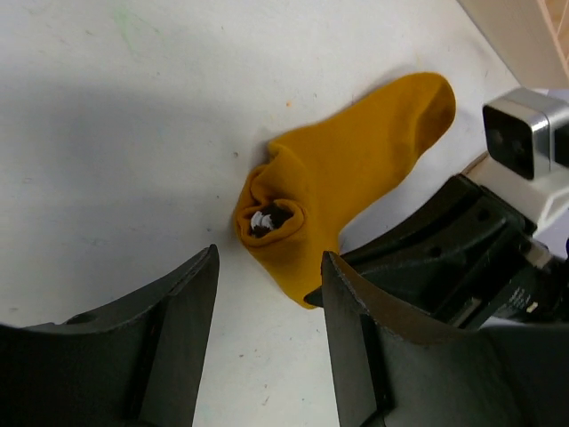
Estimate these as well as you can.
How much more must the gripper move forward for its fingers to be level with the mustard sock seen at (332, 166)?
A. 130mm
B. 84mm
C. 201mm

B. 84mm

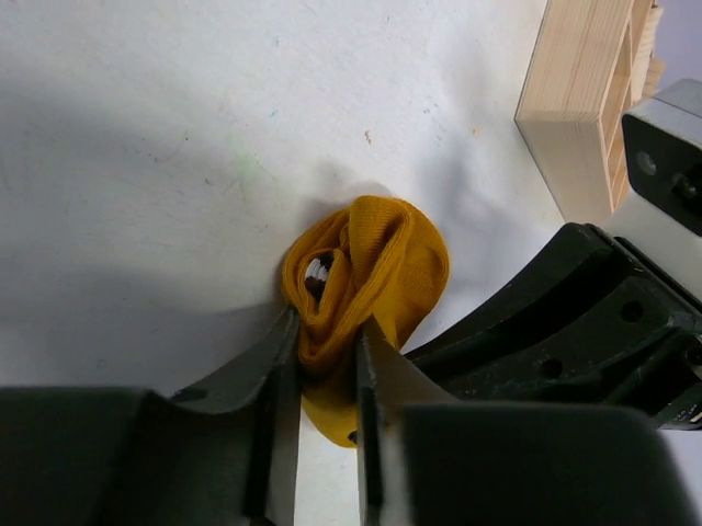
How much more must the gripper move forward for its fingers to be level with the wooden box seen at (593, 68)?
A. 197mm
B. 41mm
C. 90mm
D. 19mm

A. 197mm

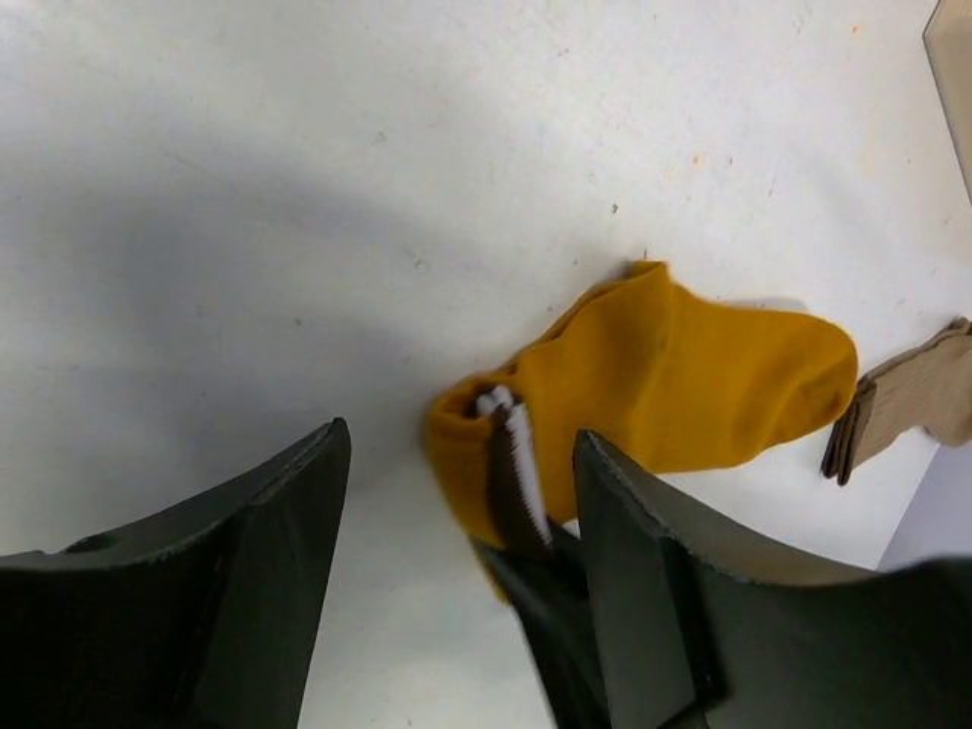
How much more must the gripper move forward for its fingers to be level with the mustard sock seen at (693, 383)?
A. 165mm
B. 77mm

B. 77mm

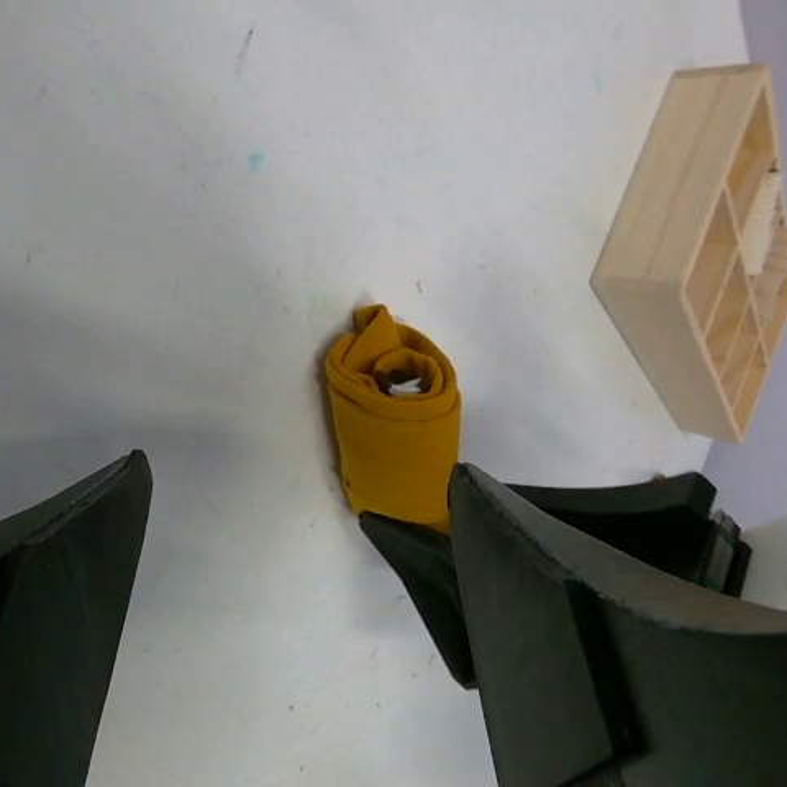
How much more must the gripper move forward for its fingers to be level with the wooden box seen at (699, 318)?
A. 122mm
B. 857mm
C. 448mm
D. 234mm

D. 234mm

